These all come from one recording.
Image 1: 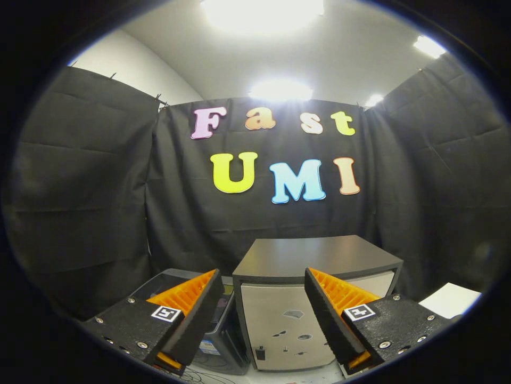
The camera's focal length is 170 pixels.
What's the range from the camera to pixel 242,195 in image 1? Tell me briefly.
Roughly 1.122 metres from the viewpoint.
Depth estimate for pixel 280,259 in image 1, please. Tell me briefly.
0.370 metres or so.
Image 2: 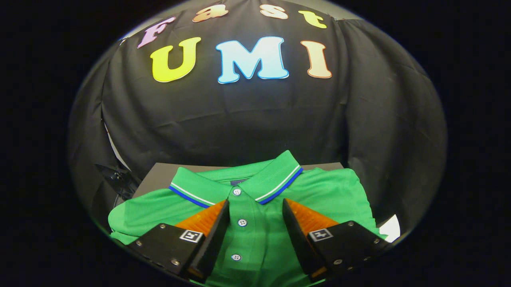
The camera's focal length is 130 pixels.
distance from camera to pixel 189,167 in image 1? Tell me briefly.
The depth is 1.103 metres.
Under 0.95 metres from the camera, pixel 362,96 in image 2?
Yes
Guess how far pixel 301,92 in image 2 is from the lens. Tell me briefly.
0.570 metres.
